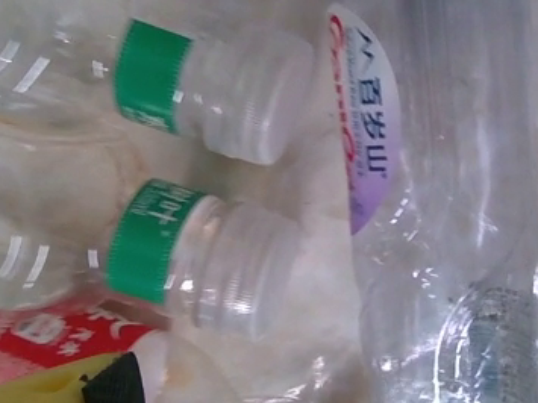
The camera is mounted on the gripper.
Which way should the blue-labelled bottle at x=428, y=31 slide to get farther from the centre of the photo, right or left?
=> right
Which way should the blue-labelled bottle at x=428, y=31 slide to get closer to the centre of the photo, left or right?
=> left
